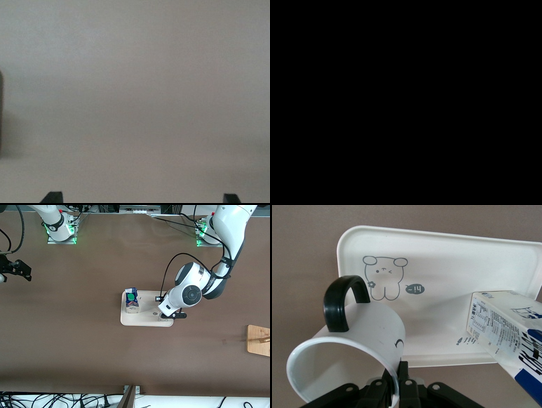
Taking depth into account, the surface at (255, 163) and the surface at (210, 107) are 0.155 meters apart.
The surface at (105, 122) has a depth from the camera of 0.583 meters.
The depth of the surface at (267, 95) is 0.534 meters.
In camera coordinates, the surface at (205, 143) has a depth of 0.560 meters.
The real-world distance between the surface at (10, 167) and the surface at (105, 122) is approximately 0.234 meters.
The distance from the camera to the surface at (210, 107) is 0.552 meters.
